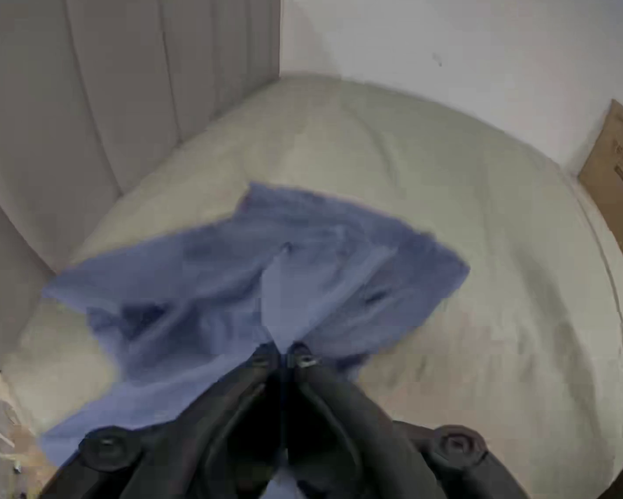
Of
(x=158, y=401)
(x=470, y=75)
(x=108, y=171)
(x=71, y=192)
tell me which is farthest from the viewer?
(x=470, y=75)

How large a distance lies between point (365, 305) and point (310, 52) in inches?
37.44

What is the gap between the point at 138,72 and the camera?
0.759 feet

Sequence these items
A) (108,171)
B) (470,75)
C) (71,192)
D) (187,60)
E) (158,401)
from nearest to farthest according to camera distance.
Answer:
(158,401) < (71,192) < (108,171) < (187,60) < (470,75)

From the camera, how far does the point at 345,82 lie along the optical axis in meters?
0.78

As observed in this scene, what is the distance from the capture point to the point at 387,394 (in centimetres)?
18.6

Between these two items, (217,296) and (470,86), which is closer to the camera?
(217,296)

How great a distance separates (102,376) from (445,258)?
38.6 cm

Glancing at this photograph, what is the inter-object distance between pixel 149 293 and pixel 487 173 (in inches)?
25.87

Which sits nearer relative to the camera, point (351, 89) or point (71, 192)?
point (71, 192)

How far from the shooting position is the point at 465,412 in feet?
0.56

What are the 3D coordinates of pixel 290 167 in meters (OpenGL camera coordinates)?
(-0.031, 0.126, -0.365)

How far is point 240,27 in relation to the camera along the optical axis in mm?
409

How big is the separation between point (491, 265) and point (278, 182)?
0.32 meters

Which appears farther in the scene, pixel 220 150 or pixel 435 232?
pixel 220 150

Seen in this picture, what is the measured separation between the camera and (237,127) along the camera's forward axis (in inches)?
17.41

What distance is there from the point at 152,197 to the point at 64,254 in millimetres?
149

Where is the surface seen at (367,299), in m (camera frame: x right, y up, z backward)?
(0.053, -0.047, -0.231)

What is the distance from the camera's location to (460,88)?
0.71 meters

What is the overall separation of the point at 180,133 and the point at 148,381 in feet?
1.32

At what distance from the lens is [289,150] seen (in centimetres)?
39.8

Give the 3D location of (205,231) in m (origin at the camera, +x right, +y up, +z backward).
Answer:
(-0.117, 0.020, -0.259)

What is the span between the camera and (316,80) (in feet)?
2.47
